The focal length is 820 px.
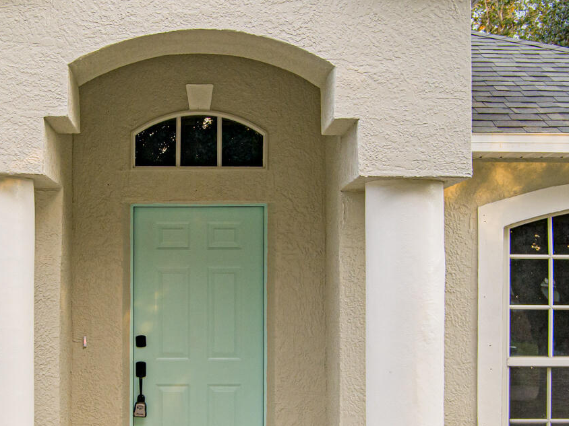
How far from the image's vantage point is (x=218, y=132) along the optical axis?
6.49m

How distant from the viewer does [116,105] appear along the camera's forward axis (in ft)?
20.9

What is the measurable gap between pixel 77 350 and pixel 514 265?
3.32m

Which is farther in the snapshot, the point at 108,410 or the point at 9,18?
the point at 108,410

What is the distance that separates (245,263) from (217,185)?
2.13 ft

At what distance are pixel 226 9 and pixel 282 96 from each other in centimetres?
142

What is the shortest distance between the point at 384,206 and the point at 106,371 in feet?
8.24

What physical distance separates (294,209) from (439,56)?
1.70 meters

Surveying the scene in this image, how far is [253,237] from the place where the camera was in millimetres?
6427

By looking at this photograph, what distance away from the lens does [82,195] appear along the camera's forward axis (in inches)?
247

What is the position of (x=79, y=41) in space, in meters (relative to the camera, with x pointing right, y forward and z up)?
(-1.26, 5.05, 1.05)

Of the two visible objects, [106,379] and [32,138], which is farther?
[106,379]

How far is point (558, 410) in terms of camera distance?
20.0ft

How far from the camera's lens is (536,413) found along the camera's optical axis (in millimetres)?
6081

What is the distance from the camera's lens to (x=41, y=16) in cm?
504

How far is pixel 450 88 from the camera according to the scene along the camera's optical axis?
527 centimetres

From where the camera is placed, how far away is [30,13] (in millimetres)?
5031

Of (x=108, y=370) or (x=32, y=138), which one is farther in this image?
(x=108, y=370)

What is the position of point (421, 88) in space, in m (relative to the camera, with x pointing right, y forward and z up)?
(0.82, 5.26, 0.75)

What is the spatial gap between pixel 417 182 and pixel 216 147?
72.0 inches

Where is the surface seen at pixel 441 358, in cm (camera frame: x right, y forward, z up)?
(98, 523, -93)
